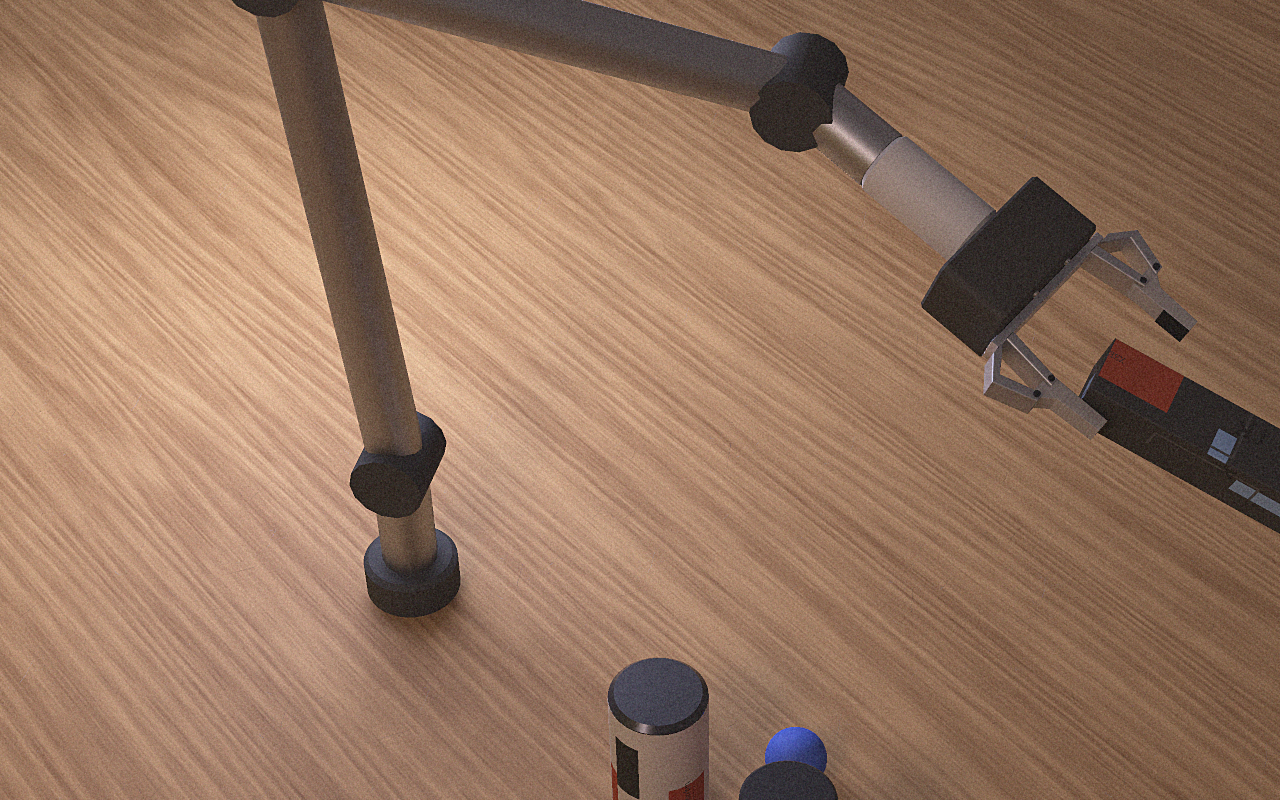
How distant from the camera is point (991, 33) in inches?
88.70

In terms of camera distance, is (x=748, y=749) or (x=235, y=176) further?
(x=235, y=176)

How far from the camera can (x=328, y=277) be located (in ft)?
4.866

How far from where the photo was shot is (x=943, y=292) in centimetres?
138.8

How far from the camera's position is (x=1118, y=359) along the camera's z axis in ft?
4.499

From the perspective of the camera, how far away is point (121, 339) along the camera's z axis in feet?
6.312

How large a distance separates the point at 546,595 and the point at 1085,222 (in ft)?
1.706

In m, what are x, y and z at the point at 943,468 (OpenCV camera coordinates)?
(0.242, 0.055, 1.782)

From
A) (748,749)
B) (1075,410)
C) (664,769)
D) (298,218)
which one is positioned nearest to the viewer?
(1075,410)

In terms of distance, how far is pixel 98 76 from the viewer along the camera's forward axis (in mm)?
2230

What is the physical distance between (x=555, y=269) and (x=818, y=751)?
612mm

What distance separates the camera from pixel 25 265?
2004 mm

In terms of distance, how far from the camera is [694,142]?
2.123 meters

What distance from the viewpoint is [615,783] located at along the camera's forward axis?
4.909ft

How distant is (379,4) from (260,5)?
0.233 ft

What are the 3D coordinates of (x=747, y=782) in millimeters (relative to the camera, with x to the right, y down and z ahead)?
(66, 234, 1366)

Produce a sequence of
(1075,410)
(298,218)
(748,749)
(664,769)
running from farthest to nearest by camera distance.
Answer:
(298,218), (748,749), (664,769), (1075,410)

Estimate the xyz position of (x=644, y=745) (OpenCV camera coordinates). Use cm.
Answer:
(0.3, 22.3, 144.2)

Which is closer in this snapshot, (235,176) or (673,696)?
(673,696)

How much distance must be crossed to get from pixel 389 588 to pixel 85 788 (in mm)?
258

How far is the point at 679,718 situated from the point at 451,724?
0.744 feet

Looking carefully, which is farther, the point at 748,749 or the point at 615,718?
the point at 748,749

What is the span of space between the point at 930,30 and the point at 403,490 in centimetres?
92.6
